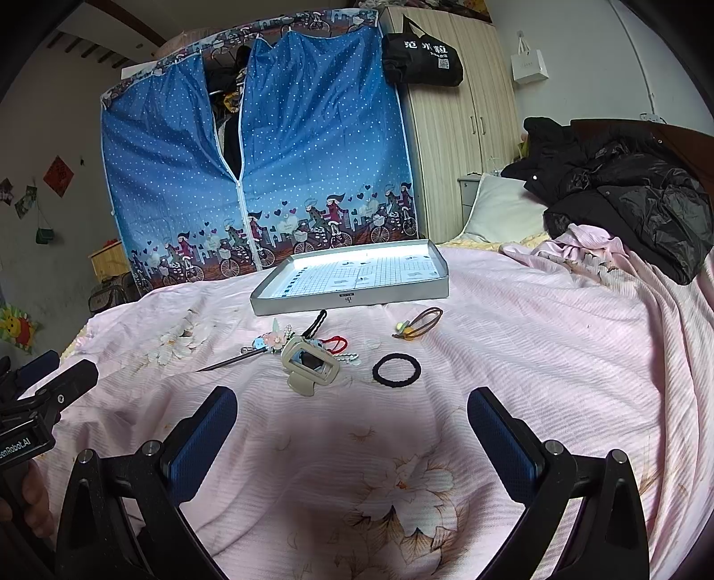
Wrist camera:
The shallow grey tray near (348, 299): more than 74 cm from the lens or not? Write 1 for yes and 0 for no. 0
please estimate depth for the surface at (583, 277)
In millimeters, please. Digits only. 352
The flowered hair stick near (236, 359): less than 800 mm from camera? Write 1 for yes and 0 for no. 1
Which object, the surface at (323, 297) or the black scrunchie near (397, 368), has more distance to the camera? surface at (323, 297)
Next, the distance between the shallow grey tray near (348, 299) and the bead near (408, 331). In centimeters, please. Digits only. 12.2
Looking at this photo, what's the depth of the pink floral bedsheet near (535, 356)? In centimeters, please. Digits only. 23.9
